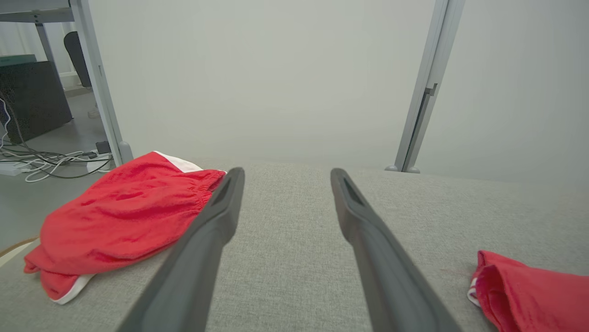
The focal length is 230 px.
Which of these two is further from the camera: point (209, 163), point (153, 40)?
point (153, 40)
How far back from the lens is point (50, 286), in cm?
18
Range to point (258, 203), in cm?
32
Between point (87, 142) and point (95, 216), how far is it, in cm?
154
